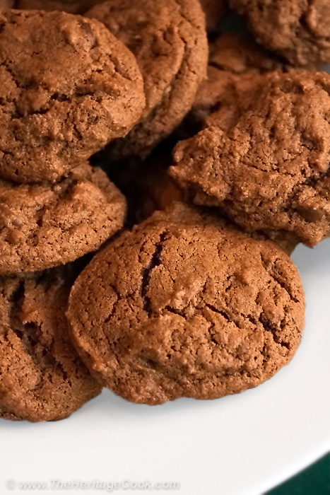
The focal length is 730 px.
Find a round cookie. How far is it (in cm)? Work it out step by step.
Location: (186, 310)
Edges: (69, 318), (302, 301)
Span in pixels = √((302 - 69)² + (318 - 301)²) = 234 px
Real span ≈ 6.3 cm
Depth = focal length × real span / span in pixels = 730 × 6.3 / 234 = 19.7 cm
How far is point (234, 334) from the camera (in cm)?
19.3
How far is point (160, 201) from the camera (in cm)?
21.7
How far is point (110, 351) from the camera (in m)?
0.20
